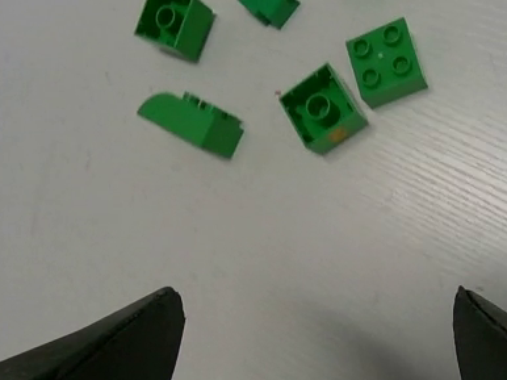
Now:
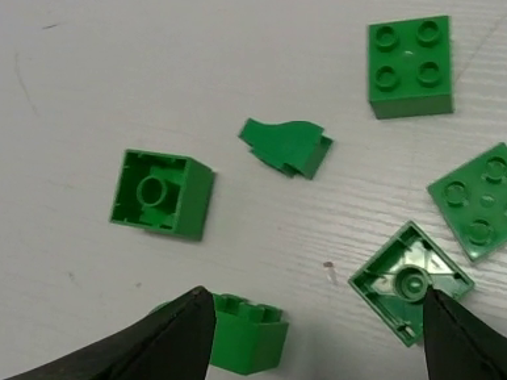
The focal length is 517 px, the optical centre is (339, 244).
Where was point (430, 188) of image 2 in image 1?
[347, 43]
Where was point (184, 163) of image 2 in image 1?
[189, 0]
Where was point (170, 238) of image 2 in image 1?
[175, 57]
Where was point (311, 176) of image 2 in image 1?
[279, 27]
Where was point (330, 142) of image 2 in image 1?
[297, 3]
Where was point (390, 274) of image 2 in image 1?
[307, 99]
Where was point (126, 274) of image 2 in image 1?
[143, 79]
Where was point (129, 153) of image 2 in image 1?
out of view
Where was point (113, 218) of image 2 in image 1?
[136, 32]
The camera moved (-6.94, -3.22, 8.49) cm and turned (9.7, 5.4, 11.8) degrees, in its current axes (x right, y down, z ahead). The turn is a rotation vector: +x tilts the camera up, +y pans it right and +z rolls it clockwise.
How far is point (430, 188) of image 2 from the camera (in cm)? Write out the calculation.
Match in image 1: (347, 43)
Lens distortion: small
Without the rotation = (347, 43) rotated by (-9.7, -5.4, -11.8) degrees = (268, 144)
Shift in x = 268 − 430 = -162 px
Pixels from centre = 268 − 339 = -71 px
Depth = (focal length × move right − pixels from centre × move ahead) ÷ shift = (517 × (-6.94) − (-71) × 8.49) ÷ (-162) = (-3587.98 − (-602.79)) ÷ (-162) = -2985.19 ÷ (-162) = 18.4 cm
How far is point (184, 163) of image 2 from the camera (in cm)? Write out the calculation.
Match in image 1: (189, 0)
Lens distortion: small
Without the rotation = (189, 0) rotated by (-9.7, -5.4, -11.8) degrees = (108, 132)
Shift in x = 108 − 184 = -76 px
Pixels from centre = 108 − 339 = -231 px
Depth = (focal length × move right − pixels from centre × move ahead) ÷ shift = (517 × (-6.94) − (-231) × 8.49) ÷ (-76) = (-3587.98 − (-1961.19)) ÷ (-76) = -1626.79 ÷ (-76) = 21.4 cm
